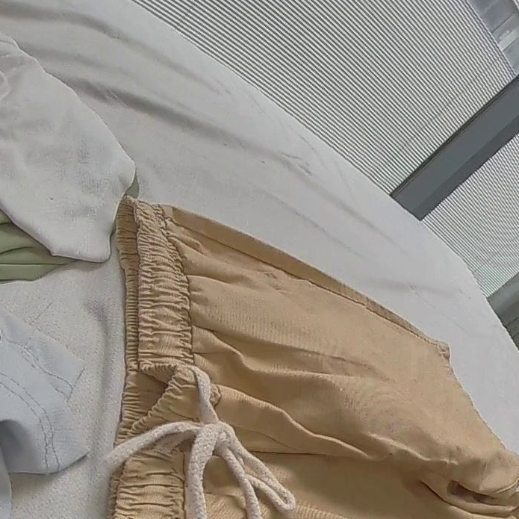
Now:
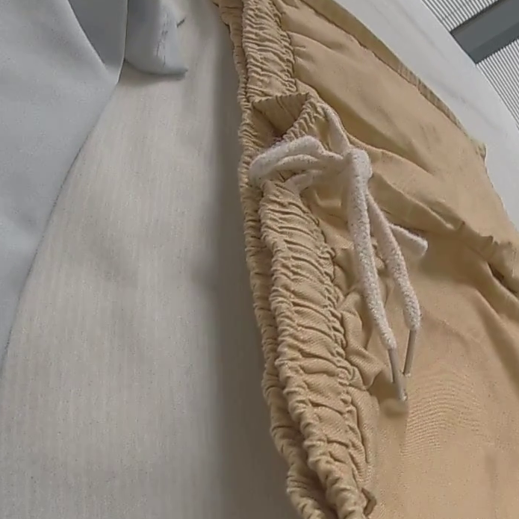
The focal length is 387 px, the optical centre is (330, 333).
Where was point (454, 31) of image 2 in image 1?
[400, 191]
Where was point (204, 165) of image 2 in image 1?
out of view
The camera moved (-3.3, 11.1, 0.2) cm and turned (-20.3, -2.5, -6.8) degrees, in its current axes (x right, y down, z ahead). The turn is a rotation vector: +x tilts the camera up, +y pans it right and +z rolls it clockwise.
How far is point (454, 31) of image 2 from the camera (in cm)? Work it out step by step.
In image 1: (400, 191)
Lens distortion: too large to triangulate
Estimated depth ≈ 114.6 cm
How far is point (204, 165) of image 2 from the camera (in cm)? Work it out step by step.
In image 1: out of view, so can't triangulate
Estimated depth ≈ 15.5 cm
